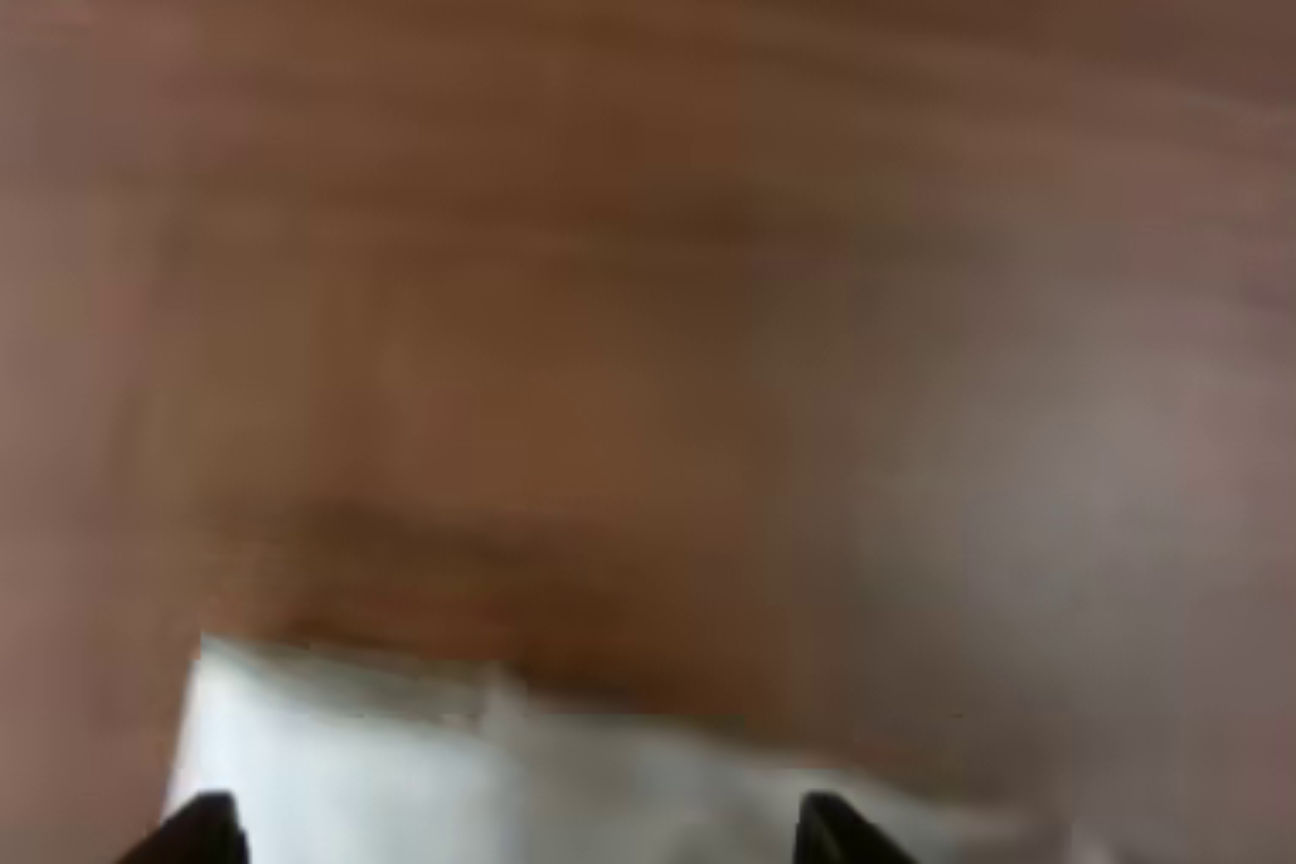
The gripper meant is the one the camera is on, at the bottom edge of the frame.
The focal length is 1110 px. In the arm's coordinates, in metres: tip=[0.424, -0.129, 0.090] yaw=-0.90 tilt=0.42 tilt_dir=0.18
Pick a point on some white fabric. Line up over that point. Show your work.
White fabric: at (522, 852)
Spot straight below the gripper: (407, 604)
Error right in the image ≈ 0.021 m
Error up in the image ≈ -0.047 m
Image right, in the arm's axes = (cos(yaw), sin(yaw)) = (cos(-0.90), sin(-0.90)) = (0.622, -0.783)
Image up, in the arm's axes = (-sin(yaw), cos(yaw)) = (0.783, 0.622)
Move = error right * image right + error up * image up = 0.021 * (0.622, -0.783) + (-0.047) * (0.783, 0.622) = (-0.024, -0.046) m
New position = tip + move = (0.424, -0.129) + (-0.024, -0.046) = (0.400, -0.175) m
Length of the move = sqrt((-0.024)^2 + (-0.046)^2) = 0.052 m
Lined up to begin with (within 0.02 m)? 0.052 >= 0.02, so no
